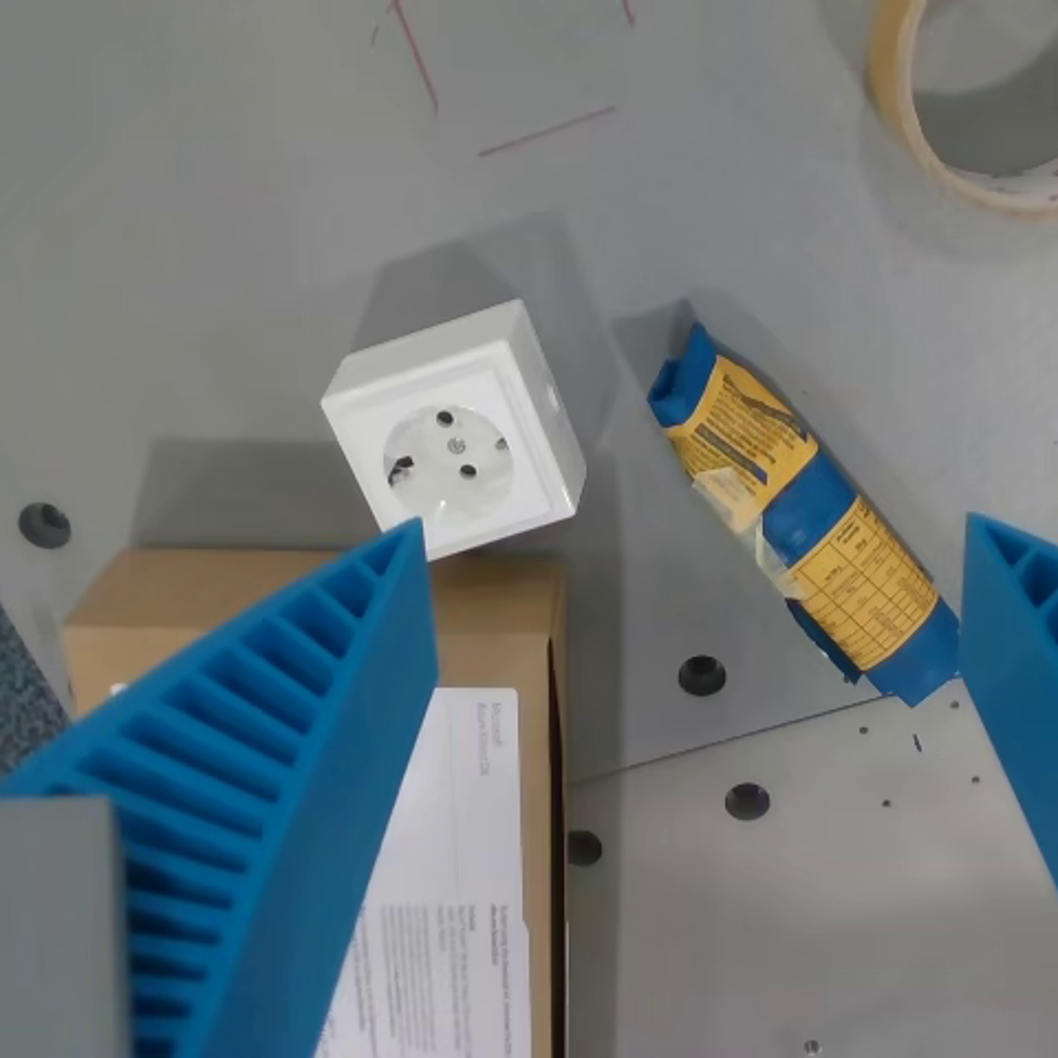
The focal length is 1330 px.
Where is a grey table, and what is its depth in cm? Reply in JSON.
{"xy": [245, 241], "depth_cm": 42.6}
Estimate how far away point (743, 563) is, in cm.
48.0
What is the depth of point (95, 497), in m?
0.464
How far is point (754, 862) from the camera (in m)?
0.538
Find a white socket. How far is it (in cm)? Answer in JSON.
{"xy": [455, 437], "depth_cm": 42.3}
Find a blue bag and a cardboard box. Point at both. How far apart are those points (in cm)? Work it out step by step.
Blue bag: pixel (801, 516), depth ≈ 44.5 cm
Cardboard box: pixel (179, 589), depth ≈ 44.6 cm
Gap across the image ≈ 20.8 cm
Depth gap = 44.6 − 44.5 = 0.1 cm
Total distance = √(gap across the image² + depth gap²) = √(20.8² + 0.1²) = 20.8 cm
